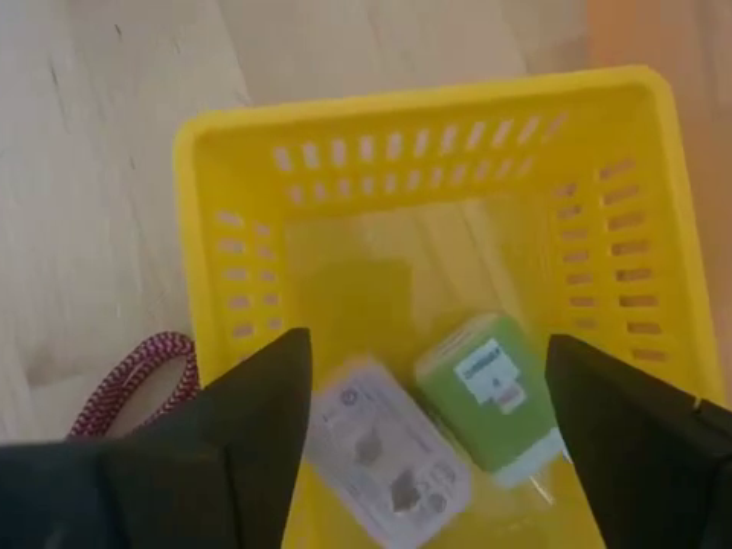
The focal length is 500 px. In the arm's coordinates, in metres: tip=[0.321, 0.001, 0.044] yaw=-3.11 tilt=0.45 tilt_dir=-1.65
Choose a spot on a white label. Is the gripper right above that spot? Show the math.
White label: at (485, 388)
Going straight down, the gripper lands at: (419, 347)
Gap right in the image ≈ 0.015 m
Gap up in the image ≈ -0.009 m
Image right, in the arm's axes = (cos(yaw), sin(yaw)) = (cos(-3.11), sin(-3.11)) = (-1.000, -0.032)
Image up, in the arm's axes = (-sin(yaw), cos(yaw)) = (0.032, -1.000)
Move = gap right × image right + gap up × image up = 0.015 × (-1.000, -0.032) + (-0.009) × (0.032, -1.000) = (-0.015, 0.009) m
Target = tip + move = (0.321, 0.001) + (-0.015, 0.009) = (0.306, 0.010) m
Length of the move = √((-0.015)² + 0.009²) = 0.017 m
Lined up (within 0.02 m)? 0.017 < 0.02, so yes
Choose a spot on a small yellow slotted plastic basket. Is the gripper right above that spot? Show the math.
Small yellow slotted plastic basket: at (429, 130)
Going straight down, the gripper lands at: (419, 347)
Gap right in the image ≈ -0.001 m
Gap up in the image ≈ 0.054 m
Image right, in the arm's axes = (cos(yaw), sin(yaw)) = (cos(-3.11), sin(-3.11)) = (-1.000, -0.032)
Image up, in the arm's axes = (-sin(yaw), cos(yaw)) = (0.032, -1.000)
Move = gap right × image right + gap up × image up = -0.001 × (-1.000, -0.032) + 0.054 × (0.032, -1.000) = (0.003, -0.054) m
Target = tip + move = (0.321, 0.001) + (0.003, -0.054) = (0.324, -0.053) m
Length of the move = √(0.003² + (-0.054)²) = 0.054 m
Lined up (within 0.02 m)? 0.054 ≥ 0.02, so no
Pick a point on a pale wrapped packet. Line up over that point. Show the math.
Pale wrapped packet: at (380, 456)
Going straight down, the gripper lands at: (419, 347)
Gap right in the image ≈ -0.013 m
Gap up in the image ≈ -0.024 m
Image right, in the arm's axes = (cos(yaw), sin(yaw)) = (cos(-3.11), sin(-3.11)) = (-1.000, -0.032)
Image up, in the arm's axes = (-sin(yaw), cos(yaw)) = (0.032, -1.000)
Move = gap right × image right + gap up × image up = -0.013 × (-1.000, -0.032) + (-0.024) × (0.032, -1.000) = (0.012, 0.024) m
Target = tip + move = (0.321, 0.001) + (0.012, 0.024) = (0.333, 0.025) m
Length of the move = √(0.012² + 0.024²) = 0.027 m
Lined up before moving (within 0.02 m)? 0.027 ≥ 0.02, so no
